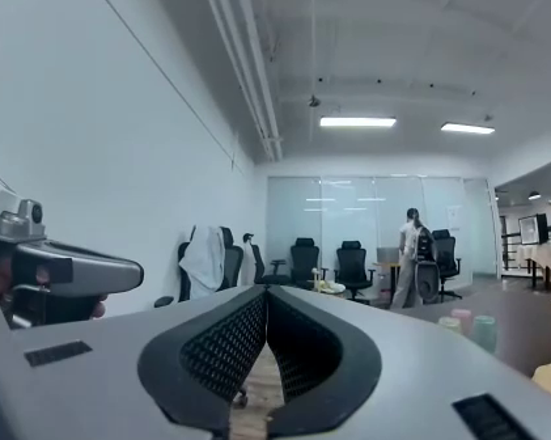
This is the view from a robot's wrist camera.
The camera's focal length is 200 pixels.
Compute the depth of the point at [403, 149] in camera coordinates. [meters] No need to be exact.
That's 3.67m.
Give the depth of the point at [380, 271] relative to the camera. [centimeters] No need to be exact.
It's about 342cm away.
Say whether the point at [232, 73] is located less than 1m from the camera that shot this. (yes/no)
No.
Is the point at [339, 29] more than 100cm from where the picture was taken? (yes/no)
Yes.
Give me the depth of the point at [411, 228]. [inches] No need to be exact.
Its depth is about 91in.
